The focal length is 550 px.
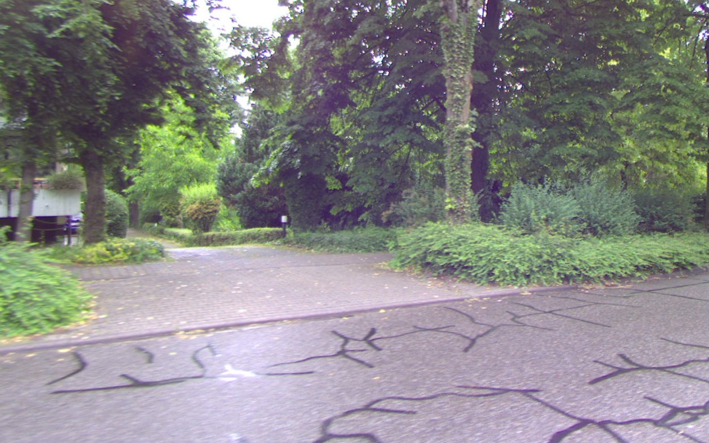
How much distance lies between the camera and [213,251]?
42.2 ft

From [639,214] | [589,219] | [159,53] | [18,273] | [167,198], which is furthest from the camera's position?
[167,198]

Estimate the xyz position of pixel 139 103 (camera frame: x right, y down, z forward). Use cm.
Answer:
(-494, -264, 1300)

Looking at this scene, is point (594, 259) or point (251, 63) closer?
point (594, 259)

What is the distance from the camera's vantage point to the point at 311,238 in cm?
1530

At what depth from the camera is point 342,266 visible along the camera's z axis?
10190mm

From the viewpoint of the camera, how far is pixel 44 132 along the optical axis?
10.7m

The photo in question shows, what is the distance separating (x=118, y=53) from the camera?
11379 mm

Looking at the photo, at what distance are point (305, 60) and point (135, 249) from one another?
8.25 meters

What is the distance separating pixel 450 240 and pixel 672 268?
4550 mm

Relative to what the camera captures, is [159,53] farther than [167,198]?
No

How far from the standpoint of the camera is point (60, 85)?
34.2 ft

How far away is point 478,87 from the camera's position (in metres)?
13.1

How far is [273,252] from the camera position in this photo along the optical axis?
478 inches

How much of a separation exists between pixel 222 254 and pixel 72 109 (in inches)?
173

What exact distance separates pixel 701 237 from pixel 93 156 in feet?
45.2

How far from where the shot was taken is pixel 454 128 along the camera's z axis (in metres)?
9.85

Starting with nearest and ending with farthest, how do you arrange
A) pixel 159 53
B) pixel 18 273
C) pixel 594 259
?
pixel 18 273 < pixel 594 259 < pixel 159 53

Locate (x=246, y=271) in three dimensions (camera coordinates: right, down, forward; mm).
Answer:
(-1841, 816, 9767)

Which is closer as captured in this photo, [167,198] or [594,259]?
[594,259]

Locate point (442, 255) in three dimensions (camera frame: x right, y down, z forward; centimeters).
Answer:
(158, 58, 972)

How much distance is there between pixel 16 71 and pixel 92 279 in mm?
4027

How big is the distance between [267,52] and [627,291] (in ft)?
37.4
